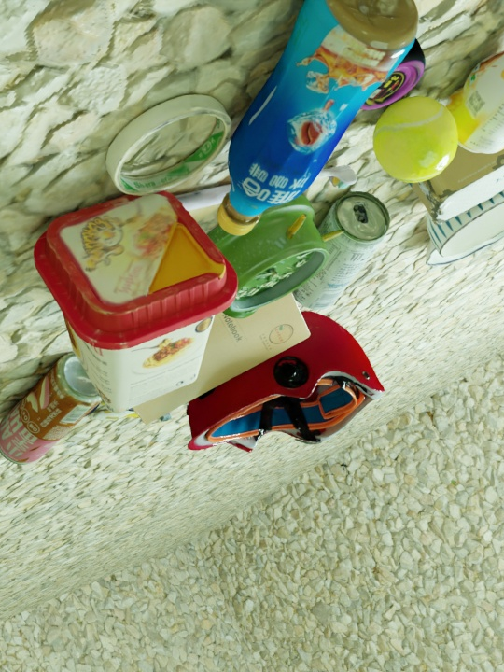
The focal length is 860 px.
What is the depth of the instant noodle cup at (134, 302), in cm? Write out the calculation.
Edge pixels: (103, 202), (188, 385)
Actual size ≈ 14.2 cm
Size in the image = √((188 - 103)² + (385 - 202)²) = 202 px
Depth = focal length × actual size / size in the image = 860 × 14.2 / 202 = 60.5 cm
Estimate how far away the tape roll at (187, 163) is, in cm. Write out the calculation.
Edge pixels: (110, 179), (225, 110)
Actual size ≈ 8.7 cm
Size in the image = √((225 - 110)² + (179 - 110)²) = 134 px
Depth = focal length × actual size / size in the image = 860 × 8.7 / 134 = 55.8 cm
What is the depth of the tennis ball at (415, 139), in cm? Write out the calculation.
Edge pixels: (415, 96), (415, 182)
Actual size ≈ 6.8 cm
Size in the image = 182 - 96 = 86 px
Depth = focal length × actual size / size in the image = 860 × 6.8 / 86 = 68.0 cm
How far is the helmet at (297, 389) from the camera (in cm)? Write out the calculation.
Edge pixels: (190, 449), (345, 329)
Actual size ≈ 23.7 cm
Size in the image = √((345 - 190)² + (449 - 329)²) = 196 px
Depth = focal length × actual size / size in the image = 860 × 23.7 / 196 = 104.0 cm
